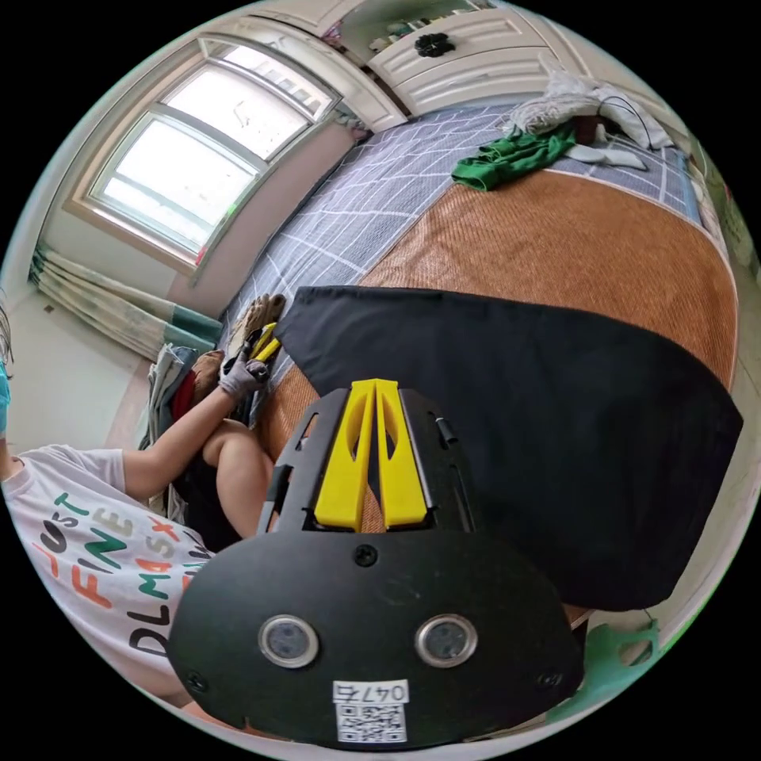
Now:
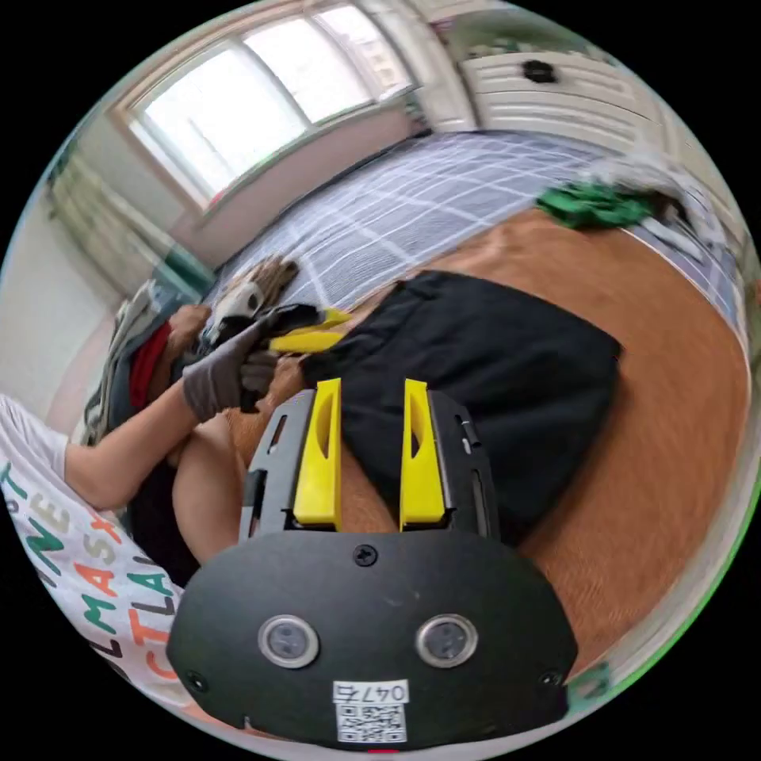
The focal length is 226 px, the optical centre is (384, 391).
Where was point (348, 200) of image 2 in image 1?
[313, 226]
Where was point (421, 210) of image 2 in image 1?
[367, 220]
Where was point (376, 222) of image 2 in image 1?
[335, 242]
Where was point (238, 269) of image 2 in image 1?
[239, 311]
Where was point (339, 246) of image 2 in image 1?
[311, 273]
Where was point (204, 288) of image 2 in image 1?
[214, 334]
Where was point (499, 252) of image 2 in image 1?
[425, 239]
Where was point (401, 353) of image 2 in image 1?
[354, 348]
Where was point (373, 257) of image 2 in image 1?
[336, 274]
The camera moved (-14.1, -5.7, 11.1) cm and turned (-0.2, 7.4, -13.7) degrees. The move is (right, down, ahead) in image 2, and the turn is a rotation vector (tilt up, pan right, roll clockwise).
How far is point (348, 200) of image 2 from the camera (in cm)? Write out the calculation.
Same point in image 1: (313, 226)
Lens distortion: too large to triangulate
Depth ~ 110.1 cm
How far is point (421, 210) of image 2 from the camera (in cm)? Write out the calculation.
Same point in image 1: (367, 220)
Lens distortion: too large to triangulate
Depth ~ 69.9 cm
